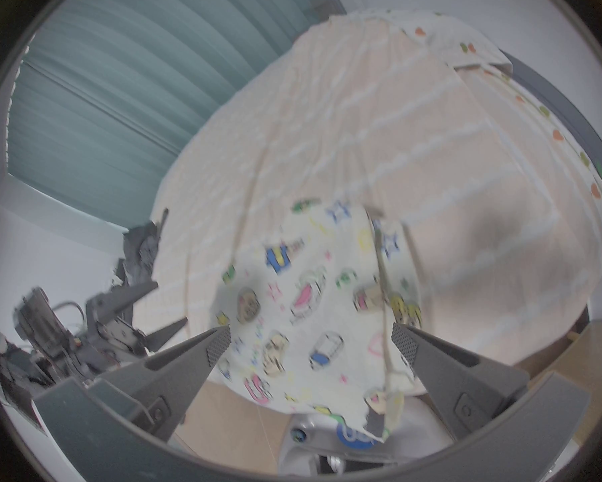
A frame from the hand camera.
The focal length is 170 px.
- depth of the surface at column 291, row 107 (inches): 14.7
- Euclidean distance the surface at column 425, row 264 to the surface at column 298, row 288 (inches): 5.6
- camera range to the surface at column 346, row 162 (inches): 9.4
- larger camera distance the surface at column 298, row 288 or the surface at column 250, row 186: surface at column 250, row 186
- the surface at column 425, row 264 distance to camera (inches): 6.1
